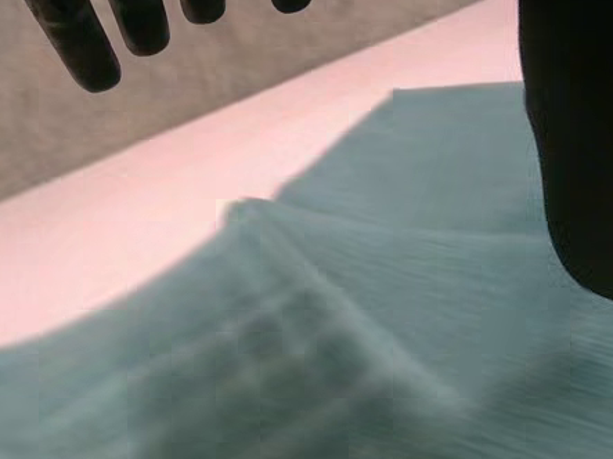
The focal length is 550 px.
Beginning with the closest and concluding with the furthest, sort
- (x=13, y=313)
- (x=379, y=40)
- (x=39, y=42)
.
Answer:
1. (x=13, y=313)
2. (x=39, y=42)
3. (x=379, y=40)

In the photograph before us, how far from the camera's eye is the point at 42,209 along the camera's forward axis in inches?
23.35

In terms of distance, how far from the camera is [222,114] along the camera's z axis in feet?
2.27

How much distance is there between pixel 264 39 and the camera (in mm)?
697

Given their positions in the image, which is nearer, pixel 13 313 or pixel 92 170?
pixel 13 313

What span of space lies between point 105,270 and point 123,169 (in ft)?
0.60

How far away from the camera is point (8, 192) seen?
637 millimetres

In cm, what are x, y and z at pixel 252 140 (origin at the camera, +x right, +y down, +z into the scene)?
(-6.2, -10.3, 61.9)

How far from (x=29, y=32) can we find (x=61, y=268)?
28.3cm

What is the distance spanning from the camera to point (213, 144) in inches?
24.88

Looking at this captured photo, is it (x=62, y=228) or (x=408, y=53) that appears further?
(x=408, y=53)

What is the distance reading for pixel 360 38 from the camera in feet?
2.46

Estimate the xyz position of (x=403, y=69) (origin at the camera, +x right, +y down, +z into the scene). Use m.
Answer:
(0.119, -0.198, 0.661)

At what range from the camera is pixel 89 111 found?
0.64m

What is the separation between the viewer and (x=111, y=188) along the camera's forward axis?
597 mm

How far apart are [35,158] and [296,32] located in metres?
0.36

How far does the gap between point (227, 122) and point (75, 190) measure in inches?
7.64
